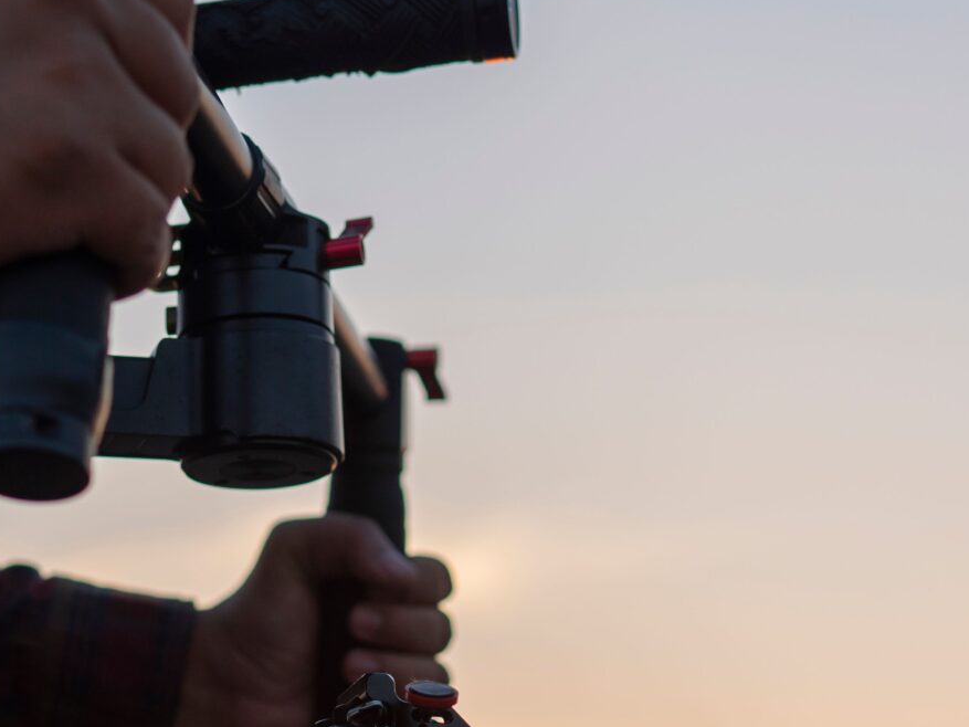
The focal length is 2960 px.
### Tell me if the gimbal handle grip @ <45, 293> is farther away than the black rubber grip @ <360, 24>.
no

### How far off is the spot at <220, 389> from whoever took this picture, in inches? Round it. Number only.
38

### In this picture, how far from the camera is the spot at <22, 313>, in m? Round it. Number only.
0.73

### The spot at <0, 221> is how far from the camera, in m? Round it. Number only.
0.74

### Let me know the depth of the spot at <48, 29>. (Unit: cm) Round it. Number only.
74

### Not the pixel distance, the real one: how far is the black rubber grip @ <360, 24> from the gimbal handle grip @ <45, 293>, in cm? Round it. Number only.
26

